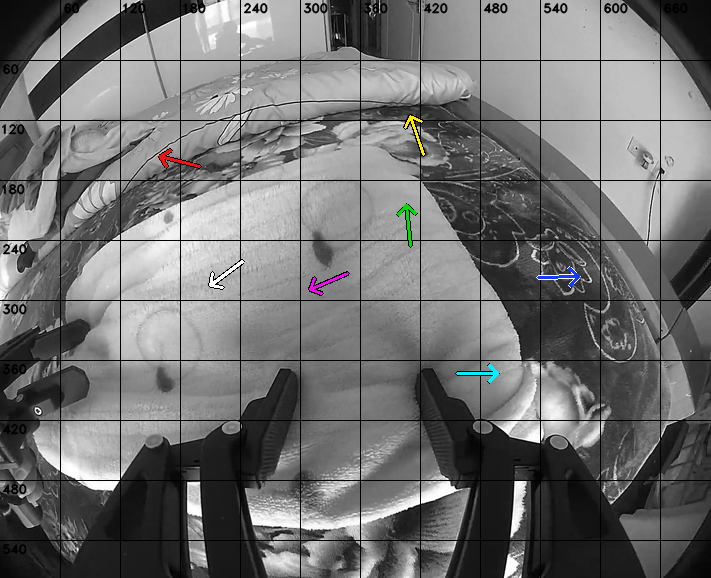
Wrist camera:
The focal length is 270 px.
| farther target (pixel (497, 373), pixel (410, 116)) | pixel (410, 116) |
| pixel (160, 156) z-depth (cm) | 33.9 |
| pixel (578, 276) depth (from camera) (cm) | 19.4 |
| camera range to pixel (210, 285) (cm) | 12.6 |
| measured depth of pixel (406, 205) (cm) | 13.9 |
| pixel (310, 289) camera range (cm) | 12.7 |
